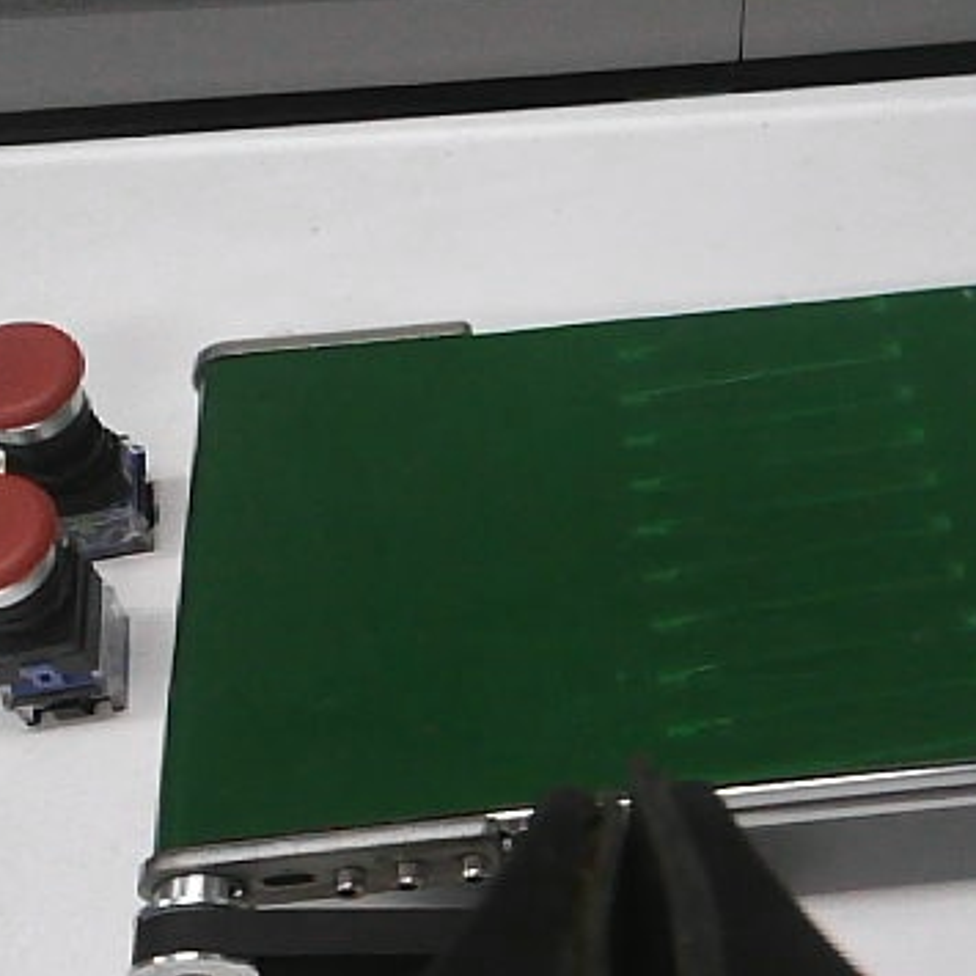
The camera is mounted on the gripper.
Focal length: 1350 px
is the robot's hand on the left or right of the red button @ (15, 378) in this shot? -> Right
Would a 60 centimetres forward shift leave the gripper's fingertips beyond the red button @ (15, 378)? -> Yes
